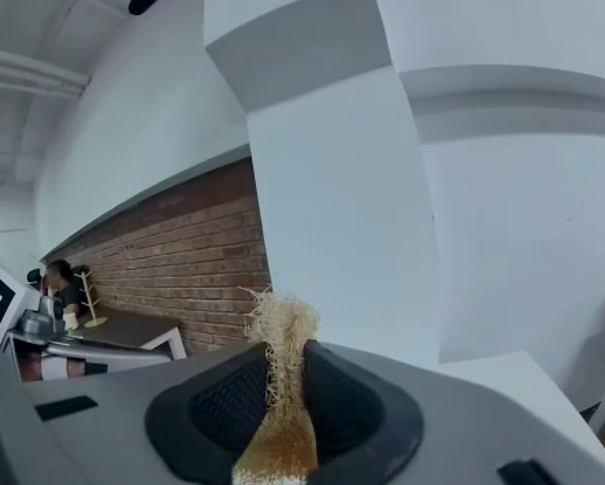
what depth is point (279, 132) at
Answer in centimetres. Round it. About 48 centimetres.
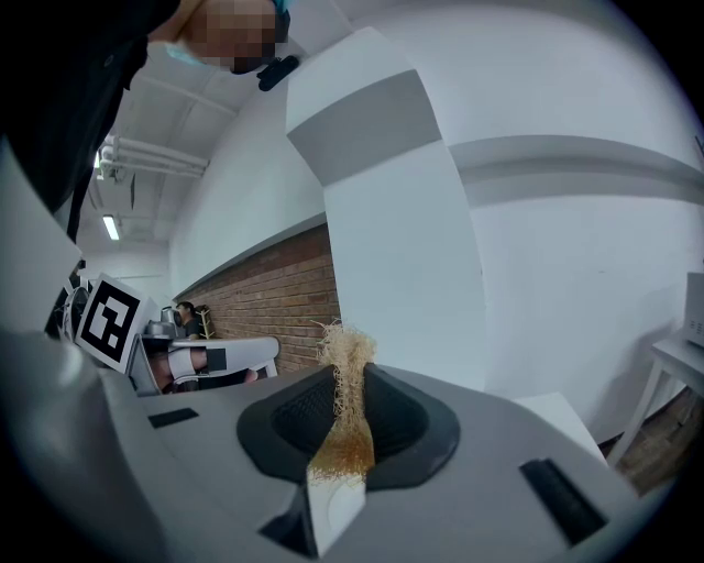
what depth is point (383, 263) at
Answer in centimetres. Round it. About 44 centimetres.
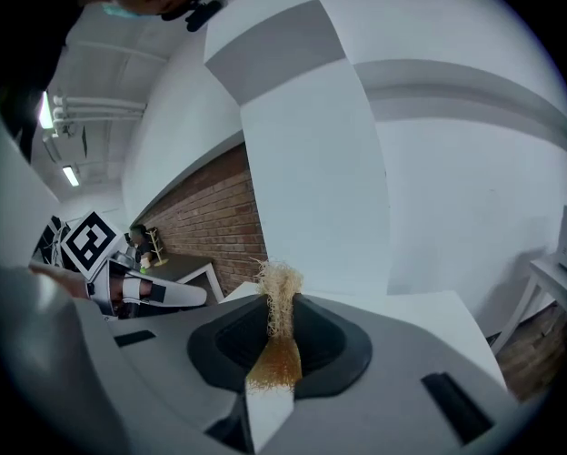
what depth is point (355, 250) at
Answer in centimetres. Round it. About 36 centimetres.
